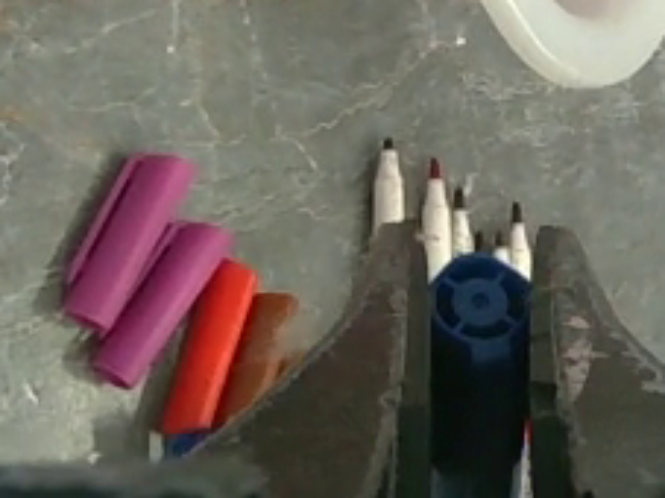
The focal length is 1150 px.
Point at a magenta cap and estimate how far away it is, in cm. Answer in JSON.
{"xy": [188, 253], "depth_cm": 26.1}
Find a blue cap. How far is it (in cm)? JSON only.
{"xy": [481, 297], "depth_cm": 12.4}
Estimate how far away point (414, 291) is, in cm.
11.7
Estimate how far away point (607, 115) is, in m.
0.424
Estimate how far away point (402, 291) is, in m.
0.117
